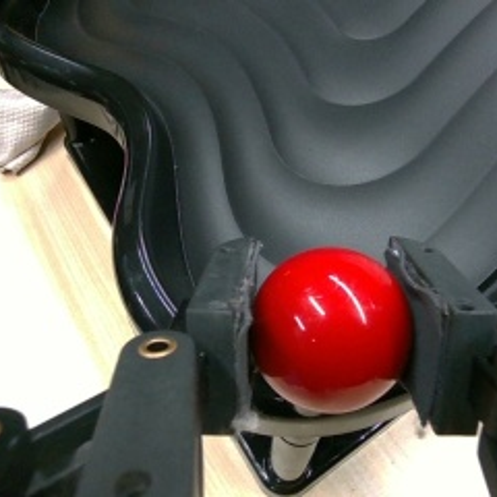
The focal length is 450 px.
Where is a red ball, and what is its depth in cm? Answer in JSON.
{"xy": [330, 336], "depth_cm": 8.1}
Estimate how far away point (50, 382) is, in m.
0.223
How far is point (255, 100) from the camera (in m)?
0.171
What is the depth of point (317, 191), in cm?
15.0
